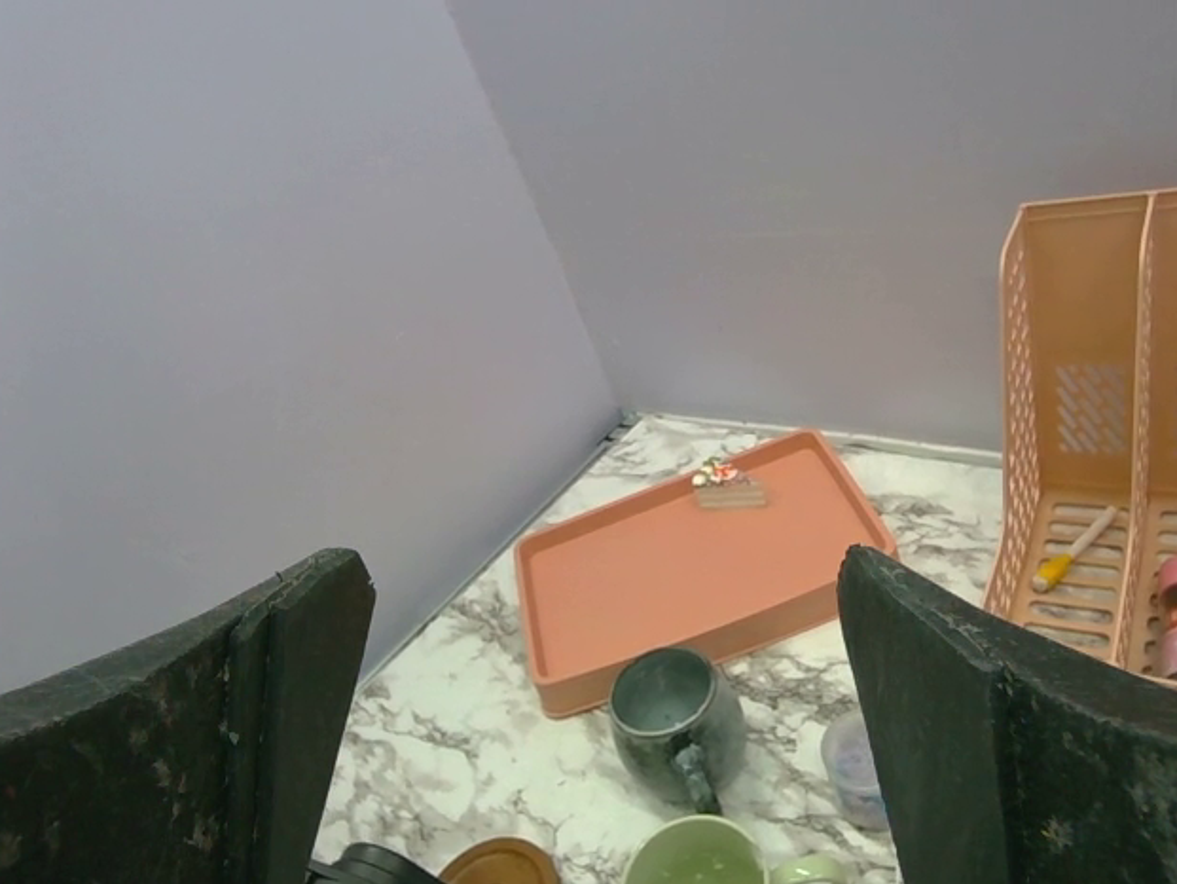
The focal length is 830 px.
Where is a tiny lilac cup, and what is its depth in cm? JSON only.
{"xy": [853, 769], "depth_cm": 53.2}
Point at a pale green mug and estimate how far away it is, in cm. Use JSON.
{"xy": [711, 869], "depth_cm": 50.5}
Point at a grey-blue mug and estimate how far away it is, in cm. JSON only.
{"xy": [673, 712], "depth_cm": 59.0}
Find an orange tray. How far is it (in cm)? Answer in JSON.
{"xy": [673, 570], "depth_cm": 79.5}
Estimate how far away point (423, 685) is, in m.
0.803
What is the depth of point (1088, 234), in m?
0.566
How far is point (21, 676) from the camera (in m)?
0.652
